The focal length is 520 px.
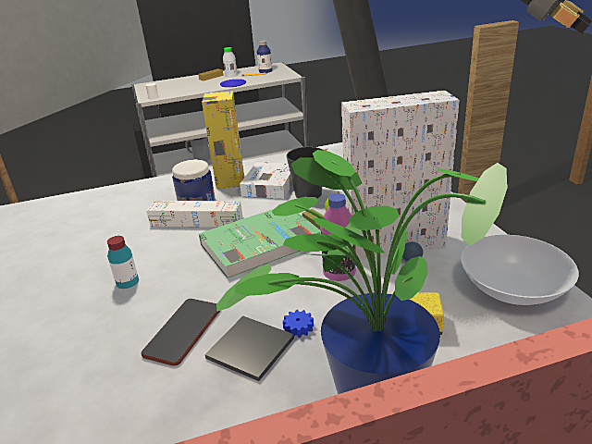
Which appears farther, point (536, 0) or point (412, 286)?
point (536, 0)

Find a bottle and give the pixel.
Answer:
[121,263]

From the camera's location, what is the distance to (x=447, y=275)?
3.064 feet

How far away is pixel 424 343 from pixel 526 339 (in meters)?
0.344

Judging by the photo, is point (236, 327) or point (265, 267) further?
point (236, 327)

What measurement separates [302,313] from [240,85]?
4.338 feet

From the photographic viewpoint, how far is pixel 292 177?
3.938ft

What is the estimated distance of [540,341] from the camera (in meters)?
0.275

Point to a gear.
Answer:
(298, 323)

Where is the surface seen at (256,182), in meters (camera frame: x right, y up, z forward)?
(-0.094, 0.094, 1.240)

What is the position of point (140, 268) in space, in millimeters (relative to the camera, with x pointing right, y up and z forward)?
(-307, -92, 1021)

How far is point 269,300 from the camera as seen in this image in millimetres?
908

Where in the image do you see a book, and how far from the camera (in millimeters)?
(253, 240), 1029 millimeters

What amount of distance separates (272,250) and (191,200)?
0.963 ft

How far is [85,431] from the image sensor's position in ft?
2.279

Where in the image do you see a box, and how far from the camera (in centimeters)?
(402, 161), 90.3 centimeters

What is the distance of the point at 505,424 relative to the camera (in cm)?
27.5

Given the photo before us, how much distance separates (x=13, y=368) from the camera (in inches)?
31.75

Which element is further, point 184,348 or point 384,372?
point 184,348

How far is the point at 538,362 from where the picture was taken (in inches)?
10.35

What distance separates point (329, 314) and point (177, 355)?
273 millimetres
